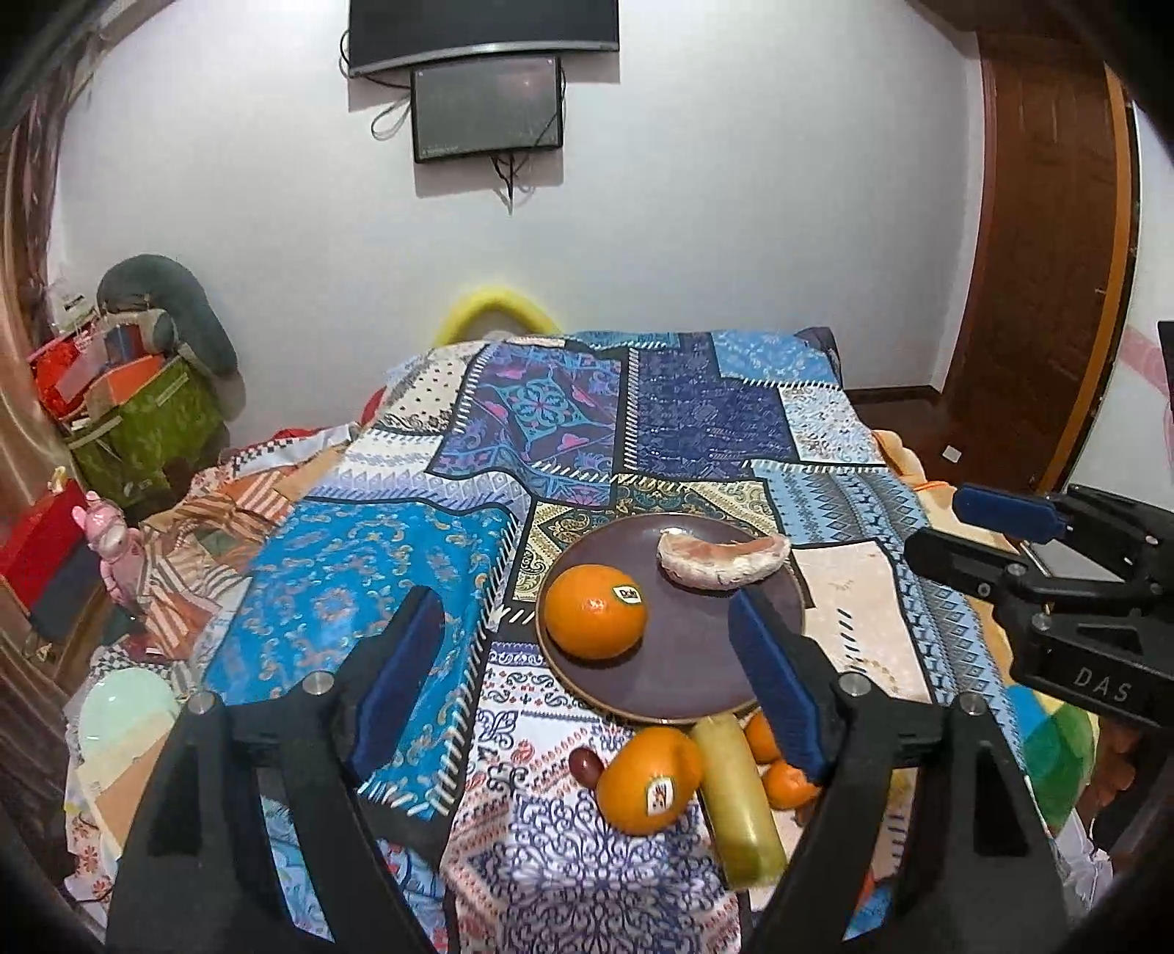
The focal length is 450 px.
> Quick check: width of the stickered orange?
6.9 cm
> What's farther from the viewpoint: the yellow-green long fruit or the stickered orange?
the stickered orange
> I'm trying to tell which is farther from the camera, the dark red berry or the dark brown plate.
the dark brown plate
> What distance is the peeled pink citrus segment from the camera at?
32.9 cm
